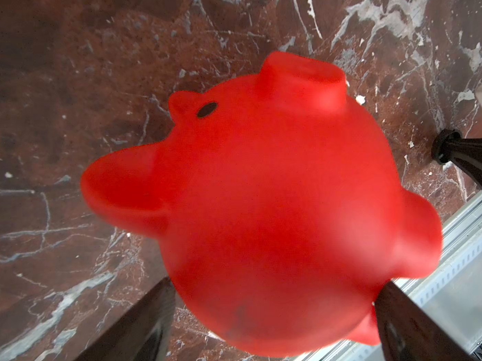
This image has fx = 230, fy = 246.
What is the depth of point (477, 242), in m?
0.353
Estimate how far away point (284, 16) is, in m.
0.135
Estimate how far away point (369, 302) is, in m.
0.080
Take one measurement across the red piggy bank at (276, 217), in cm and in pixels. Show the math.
Real size ≈ 8.9 cm
Opposite edges: (182, 299), (379, 128)
Apparent size = sqrt((379 - 182)^2 + (299 - 128)^2) = 261 px
